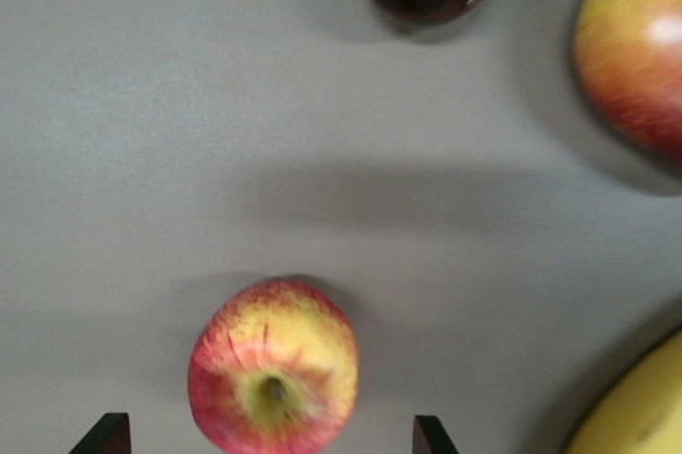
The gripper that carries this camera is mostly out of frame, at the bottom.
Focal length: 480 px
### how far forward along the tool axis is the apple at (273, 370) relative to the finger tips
~2.2 centimetres.

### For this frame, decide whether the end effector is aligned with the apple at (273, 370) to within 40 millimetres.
Yes.

